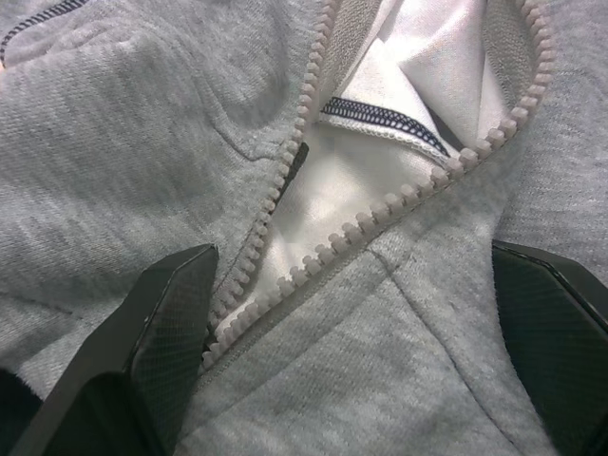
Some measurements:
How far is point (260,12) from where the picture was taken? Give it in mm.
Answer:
109 millimetres
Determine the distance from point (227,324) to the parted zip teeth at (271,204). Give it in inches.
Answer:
1.3 inches
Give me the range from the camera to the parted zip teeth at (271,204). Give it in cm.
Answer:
9.6 centimetres
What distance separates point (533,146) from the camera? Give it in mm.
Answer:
95 millimetres
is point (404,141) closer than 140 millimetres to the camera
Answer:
yep
